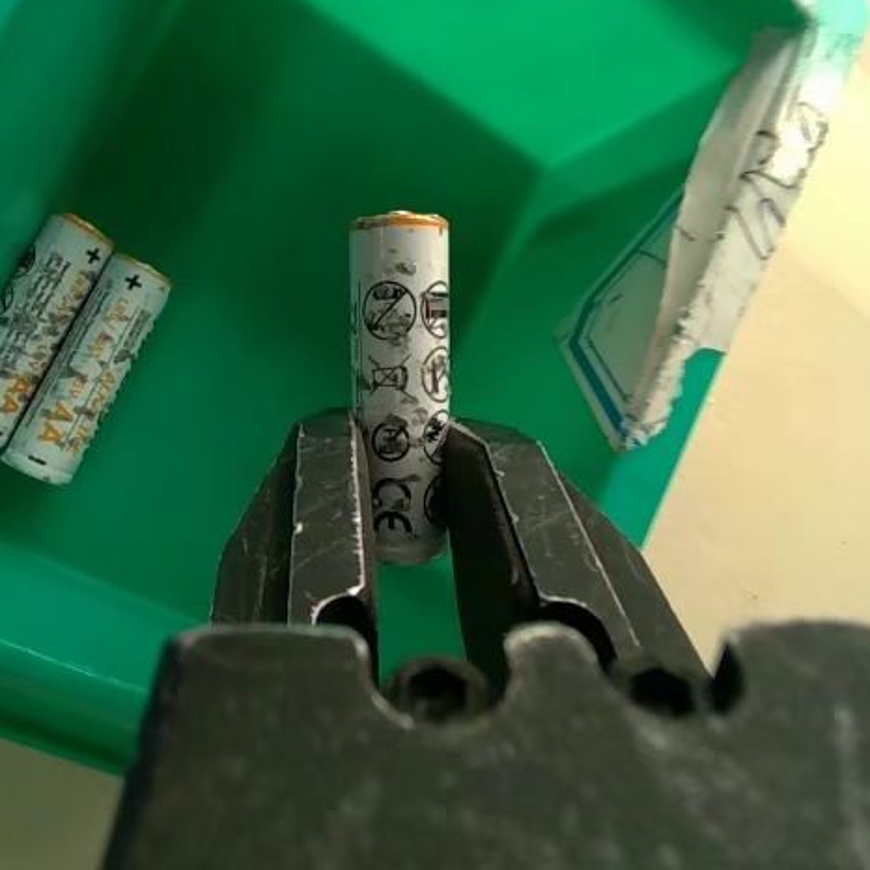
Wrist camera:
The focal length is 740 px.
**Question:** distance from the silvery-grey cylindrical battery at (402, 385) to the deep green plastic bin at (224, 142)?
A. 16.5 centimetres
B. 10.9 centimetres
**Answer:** B

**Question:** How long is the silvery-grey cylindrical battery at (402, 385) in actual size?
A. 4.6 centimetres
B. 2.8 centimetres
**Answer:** A

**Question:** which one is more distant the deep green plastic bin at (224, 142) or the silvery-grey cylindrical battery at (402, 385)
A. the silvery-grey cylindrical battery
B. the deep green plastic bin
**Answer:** B

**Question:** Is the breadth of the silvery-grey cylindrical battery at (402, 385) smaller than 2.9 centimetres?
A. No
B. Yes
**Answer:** B

